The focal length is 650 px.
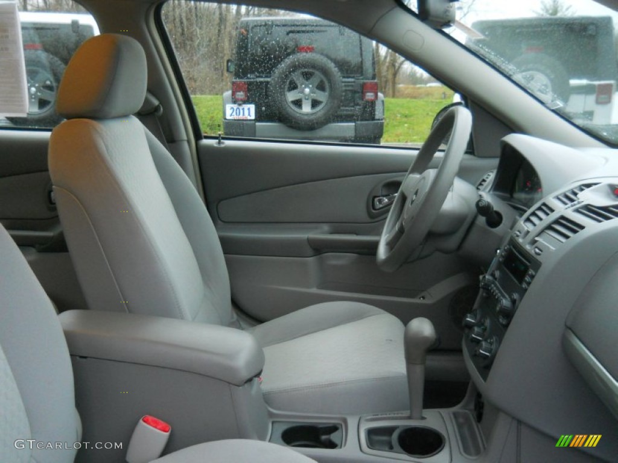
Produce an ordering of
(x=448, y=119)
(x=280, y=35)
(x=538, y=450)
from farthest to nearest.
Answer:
(x=280, y=35)
(x=448, y=119)
(x=538, y=450)

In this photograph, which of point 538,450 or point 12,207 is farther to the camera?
point 12,207

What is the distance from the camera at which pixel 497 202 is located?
1.82m

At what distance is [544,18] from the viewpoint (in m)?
2.09

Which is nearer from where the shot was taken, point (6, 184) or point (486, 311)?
point (486, 311)

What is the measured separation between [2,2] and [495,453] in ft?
4.47

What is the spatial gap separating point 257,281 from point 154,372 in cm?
120

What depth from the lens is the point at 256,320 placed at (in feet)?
8.30

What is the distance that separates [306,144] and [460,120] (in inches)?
43.7

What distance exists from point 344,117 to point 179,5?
2.53 feet

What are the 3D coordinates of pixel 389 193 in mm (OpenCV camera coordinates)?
(312, -146, 2521)

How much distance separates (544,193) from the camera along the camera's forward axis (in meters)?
1.60

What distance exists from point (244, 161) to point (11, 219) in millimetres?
978

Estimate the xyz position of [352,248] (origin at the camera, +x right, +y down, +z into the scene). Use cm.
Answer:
(17, 6, 247)

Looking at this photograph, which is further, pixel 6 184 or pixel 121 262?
pixel 6 184

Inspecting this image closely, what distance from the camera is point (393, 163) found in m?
2.51

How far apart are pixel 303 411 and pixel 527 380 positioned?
0.53 m

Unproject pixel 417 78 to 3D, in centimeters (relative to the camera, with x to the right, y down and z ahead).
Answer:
(37, -52, 223)

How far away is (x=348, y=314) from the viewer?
6.59 feet

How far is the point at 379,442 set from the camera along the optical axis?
60.2 inches

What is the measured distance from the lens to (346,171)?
2.55m

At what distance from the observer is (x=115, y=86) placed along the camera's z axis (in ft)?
4.87

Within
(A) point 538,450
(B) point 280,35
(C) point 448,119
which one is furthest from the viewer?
(B) point 280,35
